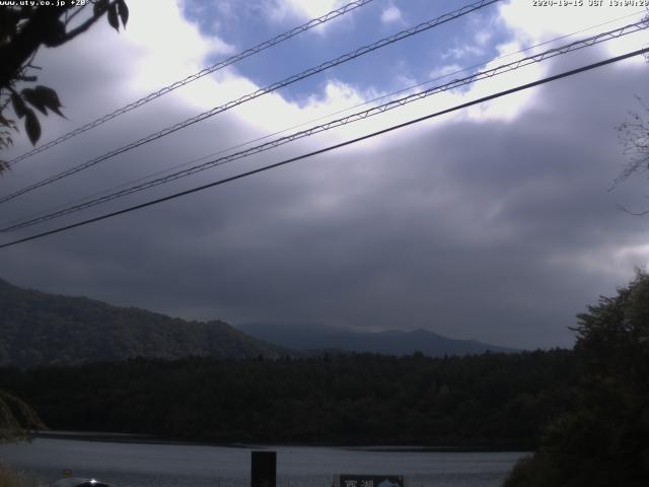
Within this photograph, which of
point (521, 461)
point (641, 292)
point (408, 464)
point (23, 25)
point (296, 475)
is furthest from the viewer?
point (408, 464)

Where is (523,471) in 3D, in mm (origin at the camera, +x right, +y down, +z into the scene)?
(6977, 7971, 29422)

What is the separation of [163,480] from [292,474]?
902cm

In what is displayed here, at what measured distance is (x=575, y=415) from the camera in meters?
24.2

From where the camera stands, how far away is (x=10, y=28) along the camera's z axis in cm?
505

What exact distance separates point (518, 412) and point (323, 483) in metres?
25.3

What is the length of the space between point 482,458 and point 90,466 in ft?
106

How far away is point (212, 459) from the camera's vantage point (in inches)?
2913

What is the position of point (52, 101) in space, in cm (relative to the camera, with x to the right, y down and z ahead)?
(-162, -84, 501)

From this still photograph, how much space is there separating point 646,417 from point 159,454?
63559mm

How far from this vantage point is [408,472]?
5956 cm

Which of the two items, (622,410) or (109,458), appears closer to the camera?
(622,410)

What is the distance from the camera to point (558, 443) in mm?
24797

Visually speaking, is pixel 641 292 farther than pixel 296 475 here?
No

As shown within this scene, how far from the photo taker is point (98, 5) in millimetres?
5176

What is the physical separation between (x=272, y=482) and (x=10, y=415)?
231 inches

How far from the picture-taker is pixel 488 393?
79.0 metres

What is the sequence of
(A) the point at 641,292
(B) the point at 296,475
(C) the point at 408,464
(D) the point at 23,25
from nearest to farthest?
(D) the point at 23,25
(A) the point at 641,292
(B) the point at 296,475
(C) the point at 408,464

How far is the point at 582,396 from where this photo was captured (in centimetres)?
2456

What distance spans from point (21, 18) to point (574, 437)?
2176 centimetres

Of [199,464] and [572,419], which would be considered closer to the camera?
[572,419]

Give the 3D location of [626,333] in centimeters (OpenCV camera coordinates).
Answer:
(869, 258, 2420)

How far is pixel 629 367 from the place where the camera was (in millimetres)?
23062
